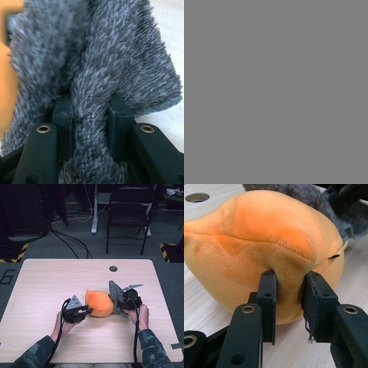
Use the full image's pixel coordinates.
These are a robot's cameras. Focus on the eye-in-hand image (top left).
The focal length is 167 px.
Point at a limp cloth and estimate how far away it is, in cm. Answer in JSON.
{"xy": [101, 76], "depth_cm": 8.5}
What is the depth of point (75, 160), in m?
0.080
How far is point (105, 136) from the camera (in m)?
0.083
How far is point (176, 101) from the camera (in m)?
0.107
